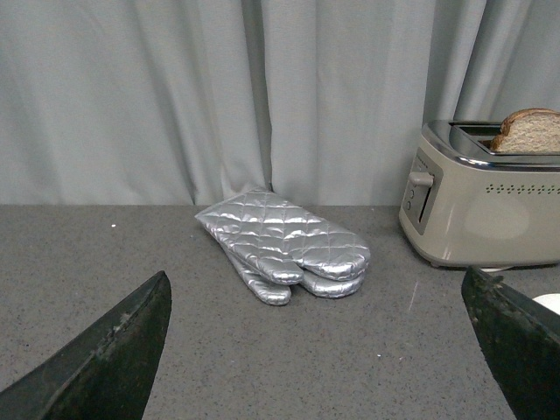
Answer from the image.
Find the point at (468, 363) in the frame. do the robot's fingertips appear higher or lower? higher
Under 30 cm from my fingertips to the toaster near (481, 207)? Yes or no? no
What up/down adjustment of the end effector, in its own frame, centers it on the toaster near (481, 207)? down: 15.6 cm
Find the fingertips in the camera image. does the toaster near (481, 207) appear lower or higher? higher
